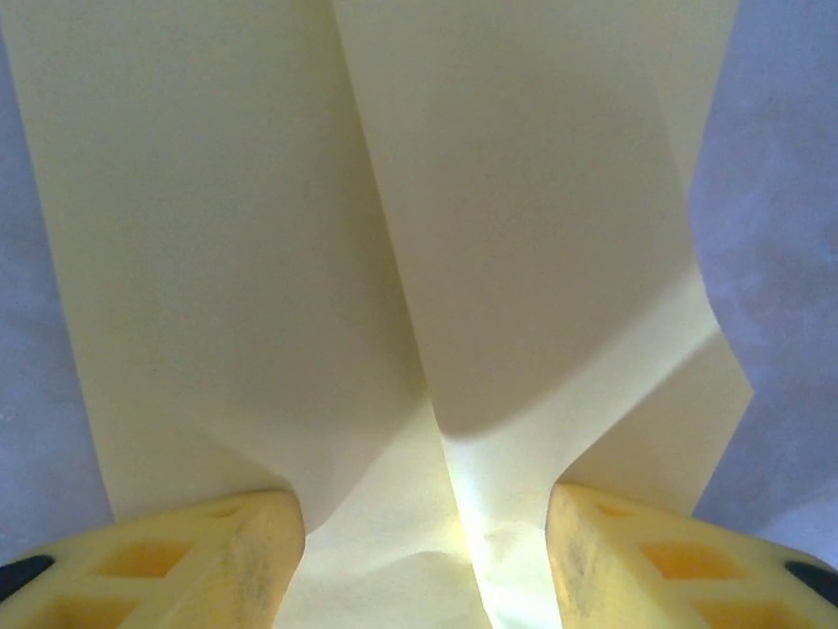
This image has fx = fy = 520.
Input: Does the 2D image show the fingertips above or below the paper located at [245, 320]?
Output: below
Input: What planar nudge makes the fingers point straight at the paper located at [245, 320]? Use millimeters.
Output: left 25 millimeters, up 39 millimeters
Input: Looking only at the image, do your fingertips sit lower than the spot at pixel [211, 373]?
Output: yes
